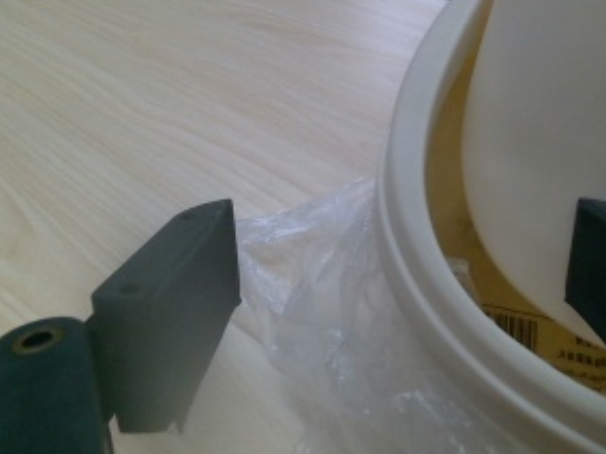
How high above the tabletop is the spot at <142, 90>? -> 0 mm
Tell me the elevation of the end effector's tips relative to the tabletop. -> 133 mm
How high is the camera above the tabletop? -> 229 mm
